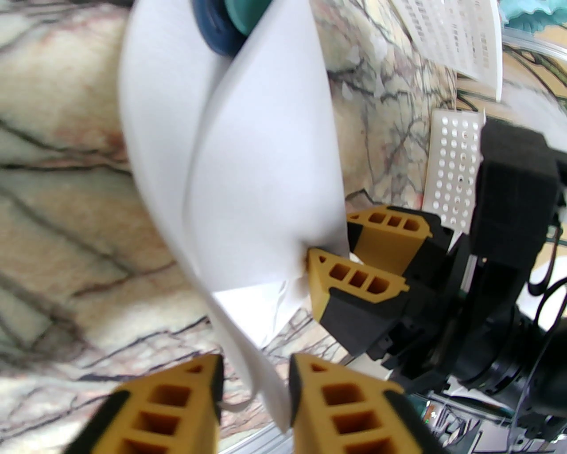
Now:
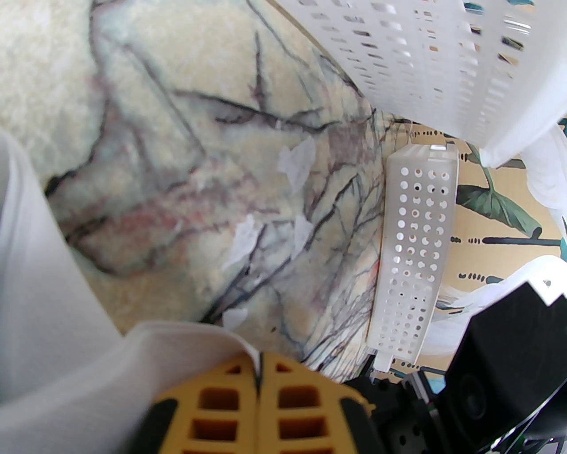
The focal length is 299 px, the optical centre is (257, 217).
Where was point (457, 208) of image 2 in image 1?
hidden
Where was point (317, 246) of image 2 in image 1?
[386, 108]
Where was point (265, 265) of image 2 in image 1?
[362, 80]
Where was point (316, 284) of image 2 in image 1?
[385, 136]
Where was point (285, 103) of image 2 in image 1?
[373, 15]
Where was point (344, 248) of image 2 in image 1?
[401, 137]
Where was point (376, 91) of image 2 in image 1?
[422, 37]
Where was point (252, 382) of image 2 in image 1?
on the gripper
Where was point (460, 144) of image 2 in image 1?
hidden
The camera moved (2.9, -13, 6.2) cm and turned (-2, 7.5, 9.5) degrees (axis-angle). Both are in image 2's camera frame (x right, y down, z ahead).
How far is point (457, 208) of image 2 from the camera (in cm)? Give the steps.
In image 1: hidden, so can't triangulate
Estimated depth ≈ 54.7 cm
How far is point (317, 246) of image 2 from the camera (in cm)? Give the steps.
In image 1: (386, 108)
Lens distortion: too large to triangulate
Estimated depth ≈ 16.5 cm
